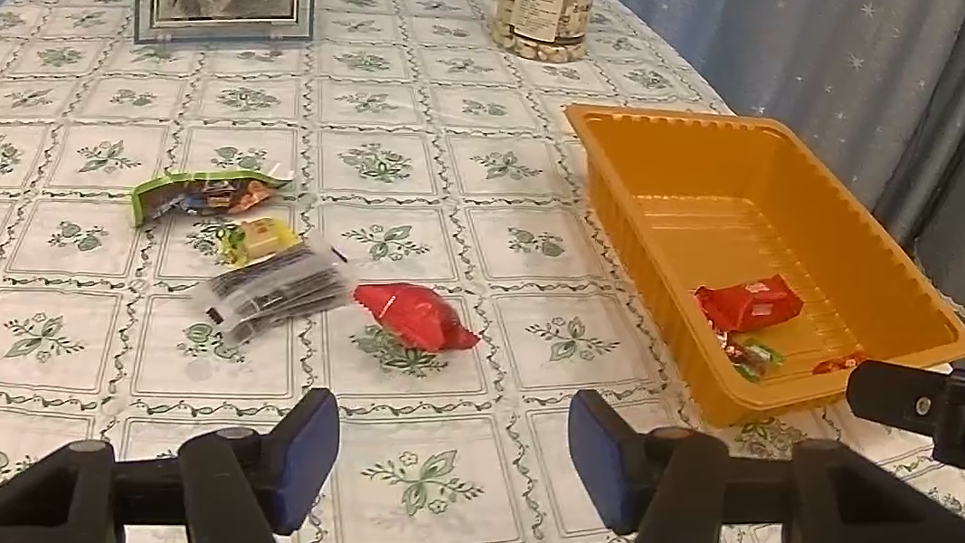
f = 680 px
(1) Which way do you tap the red packet located at (406, 309), left or right in this view, to open the gap between it and the green packet located at (230, 191)?
Solution: Right.
(2) If a push sent the red packet located at (406, 309) sliding toward the green packet located at (230, 191), which direction would it head from the camera's viewpoint, right or left?
Solution: Left.
(3) Which side of centre would the orange tray located at (697, 199) appear on in a copy of this photo wrongly mirrored left-to-right twice, left or right?
Solution: Right.
